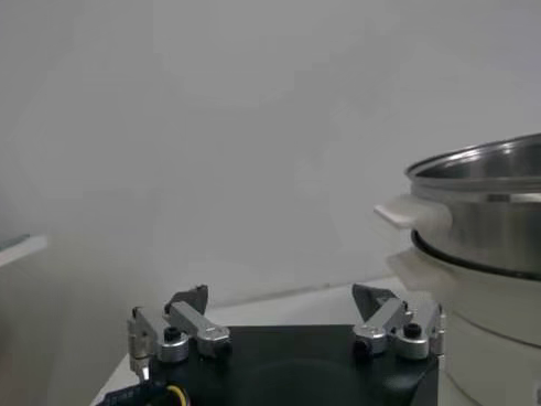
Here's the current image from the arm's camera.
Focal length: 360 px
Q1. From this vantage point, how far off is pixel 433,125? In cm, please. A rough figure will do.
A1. 63

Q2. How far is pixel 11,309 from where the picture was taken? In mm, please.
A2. 739

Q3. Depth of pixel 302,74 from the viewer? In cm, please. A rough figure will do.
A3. 63

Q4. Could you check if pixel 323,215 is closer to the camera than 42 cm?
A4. nope

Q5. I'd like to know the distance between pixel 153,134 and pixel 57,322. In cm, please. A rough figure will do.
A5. 45

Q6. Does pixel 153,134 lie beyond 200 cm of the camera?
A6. nope

